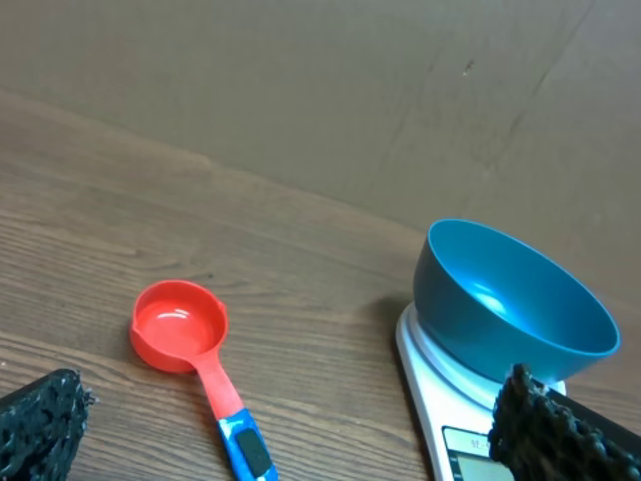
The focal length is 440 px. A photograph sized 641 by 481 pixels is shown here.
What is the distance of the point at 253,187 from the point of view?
561 mm

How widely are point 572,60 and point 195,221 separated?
50.6 cm

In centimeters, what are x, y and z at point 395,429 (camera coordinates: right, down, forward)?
(5.5, 13.9, 32.1)

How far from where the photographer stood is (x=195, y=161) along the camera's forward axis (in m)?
0.565

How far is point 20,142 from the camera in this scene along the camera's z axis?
0.443 m

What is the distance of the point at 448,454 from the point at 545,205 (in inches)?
19.23

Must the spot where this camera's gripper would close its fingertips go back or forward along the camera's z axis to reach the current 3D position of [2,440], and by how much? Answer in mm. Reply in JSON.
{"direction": "back", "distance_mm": 28}

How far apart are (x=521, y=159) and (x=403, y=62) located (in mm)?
223

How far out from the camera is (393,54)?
54.4 cm

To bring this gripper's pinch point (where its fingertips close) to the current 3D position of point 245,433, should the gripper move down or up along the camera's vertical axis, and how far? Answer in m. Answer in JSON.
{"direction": "down", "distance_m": 0.079}

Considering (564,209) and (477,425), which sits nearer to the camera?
(477,425)

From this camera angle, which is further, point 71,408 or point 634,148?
point 634,148

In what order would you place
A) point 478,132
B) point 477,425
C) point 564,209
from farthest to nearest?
point 564,209
point 478,132
point 477,425

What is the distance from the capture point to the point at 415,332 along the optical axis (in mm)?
372

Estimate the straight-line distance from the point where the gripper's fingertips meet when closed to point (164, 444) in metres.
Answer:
0.191

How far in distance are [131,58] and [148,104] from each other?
2.31 inches

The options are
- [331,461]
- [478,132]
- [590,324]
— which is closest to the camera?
[331,461]

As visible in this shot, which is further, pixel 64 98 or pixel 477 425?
pixel 64 98

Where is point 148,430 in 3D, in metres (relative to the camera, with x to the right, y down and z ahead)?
(-0.101, 0.111, 0.247)

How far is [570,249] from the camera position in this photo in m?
0.706

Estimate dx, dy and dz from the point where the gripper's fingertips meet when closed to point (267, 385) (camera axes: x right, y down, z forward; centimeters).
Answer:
(-3.2, 7.0, 21.4)

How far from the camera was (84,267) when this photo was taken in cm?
33.3

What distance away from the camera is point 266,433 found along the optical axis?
0.905 feet

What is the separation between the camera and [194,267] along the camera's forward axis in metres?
0.384

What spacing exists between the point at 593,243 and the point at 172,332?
0.675 meters

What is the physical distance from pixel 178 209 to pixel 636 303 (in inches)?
29.48

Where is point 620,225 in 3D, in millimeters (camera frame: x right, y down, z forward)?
(463, -24, 690)
